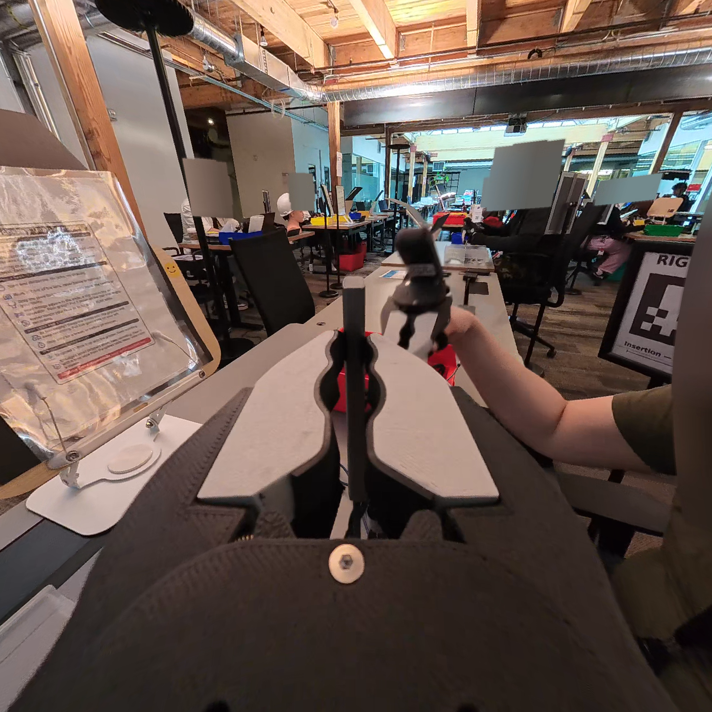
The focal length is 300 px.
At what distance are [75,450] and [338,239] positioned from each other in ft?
13.74

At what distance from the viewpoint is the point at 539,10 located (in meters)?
4.22

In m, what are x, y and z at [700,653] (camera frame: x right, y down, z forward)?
(0.330, 0.285, 0.286)

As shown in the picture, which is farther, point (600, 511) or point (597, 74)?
point (597, 74)

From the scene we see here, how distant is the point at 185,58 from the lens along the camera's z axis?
4224 millimetres

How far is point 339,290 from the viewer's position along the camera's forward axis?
13.090 feet

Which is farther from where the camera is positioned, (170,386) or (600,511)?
(600,511)

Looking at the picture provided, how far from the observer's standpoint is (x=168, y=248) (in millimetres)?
2457

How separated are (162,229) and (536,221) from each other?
16.343 feet

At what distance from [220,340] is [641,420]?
2702mm

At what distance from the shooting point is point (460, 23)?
4502 mm

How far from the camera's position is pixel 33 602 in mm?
244

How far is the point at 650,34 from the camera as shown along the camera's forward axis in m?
3.84

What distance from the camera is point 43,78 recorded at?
3.18 metres

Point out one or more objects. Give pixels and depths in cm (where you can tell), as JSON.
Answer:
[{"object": "red bin", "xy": [441, 362]}, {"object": "hub", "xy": [353, 304], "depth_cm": 11.8}, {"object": "framed marker sign", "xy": [655, 308], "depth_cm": 69.1}, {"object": "clear sheet holder", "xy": [77, 308]}]

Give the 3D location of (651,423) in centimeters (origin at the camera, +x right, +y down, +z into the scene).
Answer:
(37.3, 8.5, 37.7)

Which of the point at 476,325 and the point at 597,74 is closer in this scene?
the point at 476,325

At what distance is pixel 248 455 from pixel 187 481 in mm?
14
